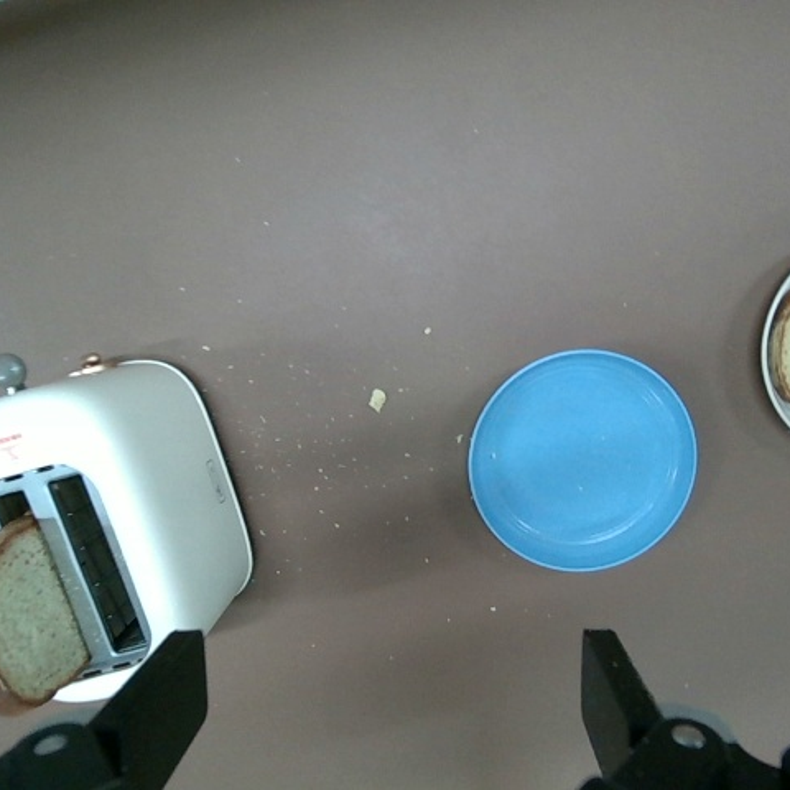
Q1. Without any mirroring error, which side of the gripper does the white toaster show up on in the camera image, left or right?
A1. Left

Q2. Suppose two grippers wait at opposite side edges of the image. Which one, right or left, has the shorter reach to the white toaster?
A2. Left

